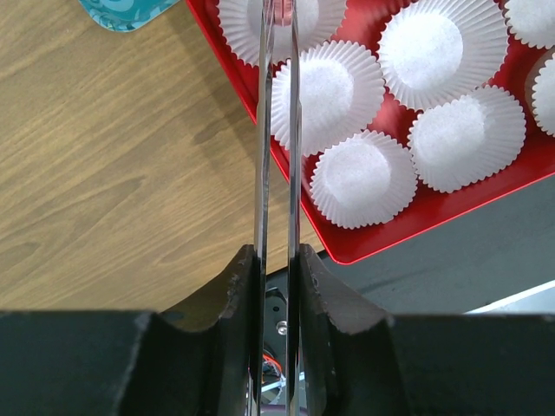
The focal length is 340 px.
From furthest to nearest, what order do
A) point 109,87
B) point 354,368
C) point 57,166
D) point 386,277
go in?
point 386,277, point 57,166, point 109,87, point 354,368

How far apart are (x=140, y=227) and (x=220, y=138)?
0.355 feet

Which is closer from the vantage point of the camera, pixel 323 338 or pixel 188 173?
pixel 323 338

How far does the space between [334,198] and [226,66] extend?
131 mm

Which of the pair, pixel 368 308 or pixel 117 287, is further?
pixel 117 287

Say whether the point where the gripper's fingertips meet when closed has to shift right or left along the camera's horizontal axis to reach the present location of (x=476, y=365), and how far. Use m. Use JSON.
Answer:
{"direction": "right", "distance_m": 0.020}

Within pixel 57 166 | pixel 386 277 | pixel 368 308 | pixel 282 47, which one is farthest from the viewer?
pixel 386 277

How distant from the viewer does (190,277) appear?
1.038ft

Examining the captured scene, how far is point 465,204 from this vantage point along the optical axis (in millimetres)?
228

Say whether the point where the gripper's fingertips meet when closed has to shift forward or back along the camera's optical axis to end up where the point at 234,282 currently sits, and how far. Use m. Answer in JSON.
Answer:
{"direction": "back", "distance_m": 0.051}

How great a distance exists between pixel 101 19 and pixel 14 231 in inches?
7.98

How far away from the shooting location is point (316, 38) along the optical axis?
208 millimetres

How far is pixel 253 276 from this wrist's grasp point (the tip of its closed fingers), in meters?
0.028

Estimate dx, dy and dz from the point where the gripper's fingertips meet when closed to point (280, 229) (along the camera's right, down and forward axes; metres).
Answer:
(0.002, -0.002, 0.145)

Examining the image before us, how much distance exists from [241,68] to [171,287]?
20.7cm

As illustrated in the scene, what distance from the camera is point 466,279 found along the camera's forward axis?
311 millimetres

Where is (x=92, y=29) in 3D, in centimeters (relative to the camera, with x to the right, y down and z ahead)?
(-13.1, -12.6, 23.3)

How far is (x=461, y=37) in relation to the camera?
0.721 ft

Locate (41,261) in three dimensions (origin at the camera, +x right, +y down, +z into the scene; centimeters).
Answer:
(-22.1, 4.7, 30.9)

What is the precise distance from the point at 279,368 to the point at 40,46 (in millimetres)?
348

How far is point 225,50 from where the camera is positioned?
212 millimetres

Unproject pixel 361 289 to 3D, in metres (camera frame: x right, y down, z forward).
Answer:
(0.076, 0.074, 0.317)

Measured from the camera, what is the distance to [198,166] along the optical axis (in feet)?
0.894

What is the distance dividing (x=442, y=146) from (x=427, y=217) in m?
0.059

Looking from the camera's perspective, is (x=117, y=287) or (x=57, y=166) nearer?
(x=57, y=166)

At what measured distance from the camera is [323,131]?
9.59 inches

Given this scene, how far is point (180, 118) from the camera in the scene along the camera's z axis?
0.843ft
